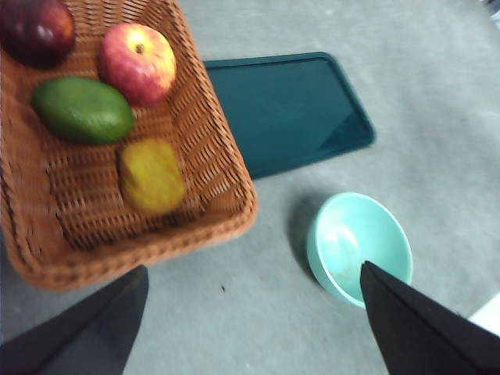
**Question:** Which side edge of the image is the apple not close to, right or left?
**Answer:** right

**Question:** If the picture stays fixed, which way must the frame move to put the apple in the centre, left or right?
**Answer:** left

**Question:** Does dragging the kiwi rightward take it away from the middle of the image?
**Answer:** no

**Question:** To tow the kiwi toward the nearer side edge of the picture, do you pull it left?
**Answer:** yes

